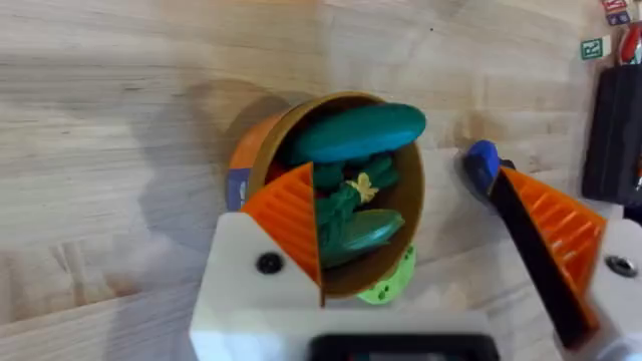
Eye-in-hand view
<question>From this photo, how wide is the dark green vegetable at [358, 132]? Use a full sentence.</question>
<answer>For the dark green vegetable at [358, 132], the width is 3.5 centimeters.</answer>
<question>Guess the length of the dark green vegetable at [358, 132]. Use a full sentence.</question>
<answer>The real-world length of the dark green vegetable at [358, 132] comes to approximately 9.3 centimeters.</answer>
